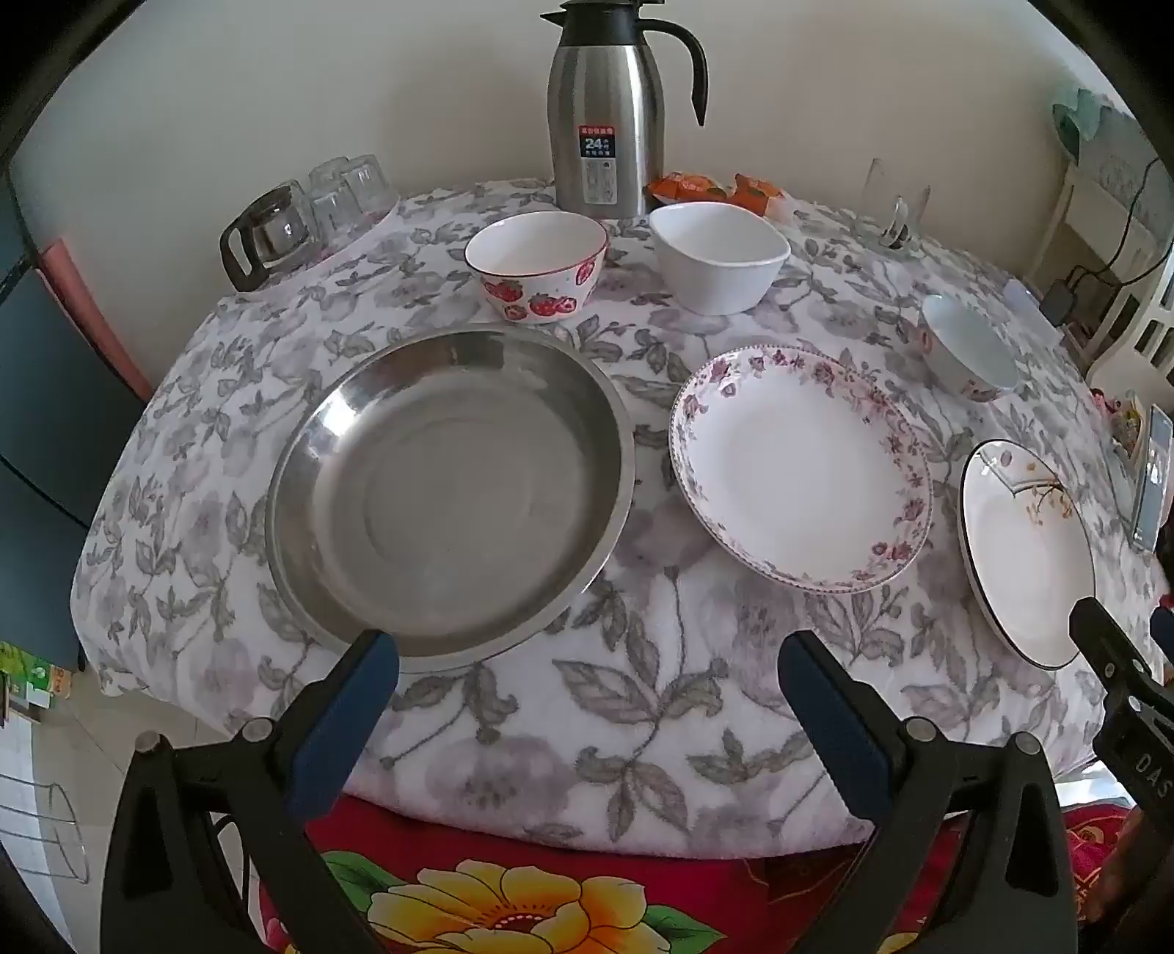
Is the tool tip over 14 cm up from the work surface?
No

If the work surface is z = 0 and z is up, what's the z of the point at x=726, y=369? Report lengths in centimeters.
1.9 cm

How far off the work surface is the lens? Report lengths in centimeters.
23.4 cm

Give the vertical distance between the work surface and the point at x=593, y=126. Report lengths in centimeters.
11.4 cm

